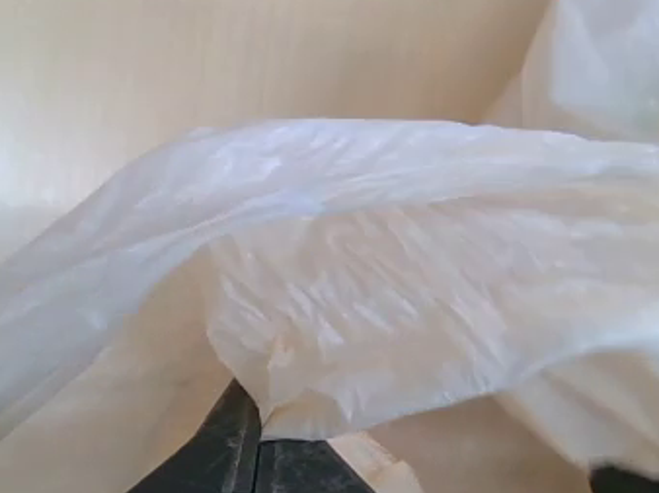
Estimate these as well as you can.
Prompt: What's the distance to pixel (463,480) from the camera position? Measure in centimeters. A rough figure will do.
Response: 26

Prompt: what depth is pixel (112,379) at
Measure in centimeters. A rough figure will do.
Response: 23

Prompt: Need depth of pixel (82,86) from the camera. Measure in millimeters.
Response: 228

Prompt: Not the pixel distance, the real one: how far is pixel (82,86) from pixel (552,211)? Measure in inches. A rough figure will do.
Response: 6

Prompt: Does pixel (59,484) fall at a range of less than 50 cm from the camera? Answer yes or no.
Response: Yes.

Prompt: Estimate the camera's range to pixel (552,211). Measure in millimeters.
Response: 156

